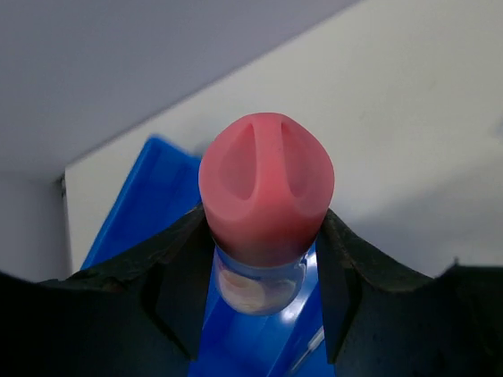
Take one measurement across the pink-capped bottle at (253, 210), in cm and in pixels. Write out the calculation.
Real span ≈ 4.0 cm
Endpoints: (200, 192), (317, 232)
Span in pixels = √((317 − 200)² + (232 − 192)²) = 124 px
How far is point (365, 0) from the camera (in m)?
0.444
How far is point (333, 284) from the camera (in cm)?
9.1
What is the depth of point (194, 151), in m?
0.508
